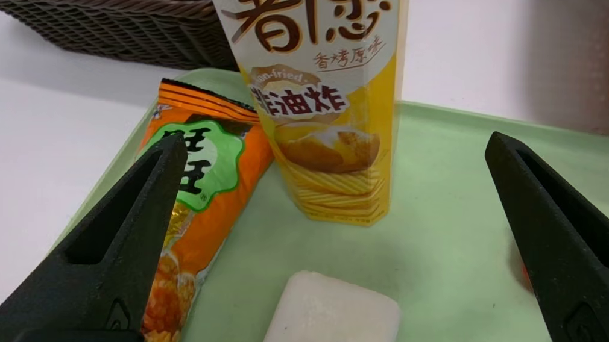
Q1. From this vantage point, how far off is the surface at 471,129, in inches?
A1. 10.8 inches.

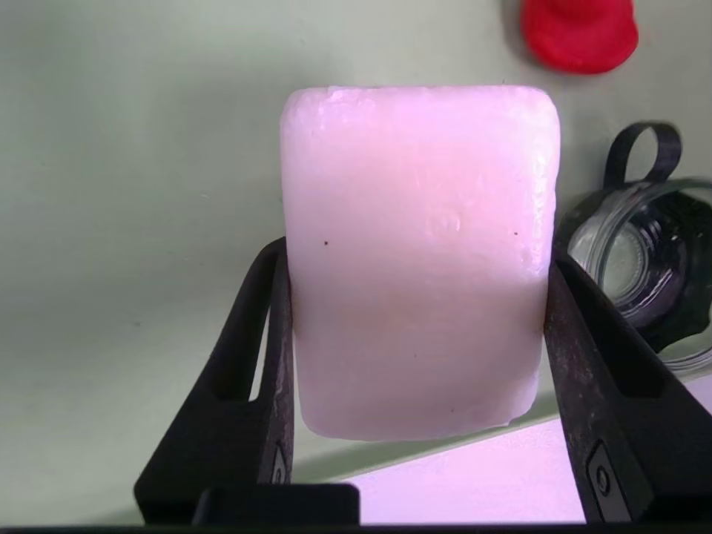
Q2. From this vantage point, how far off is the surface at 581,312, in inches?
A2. 4.1 inches.

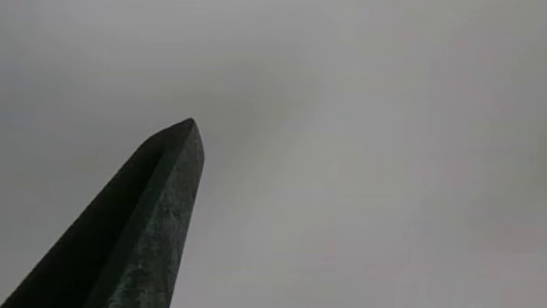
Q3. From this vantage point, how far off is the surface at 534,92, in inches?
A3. 10.4 inches.

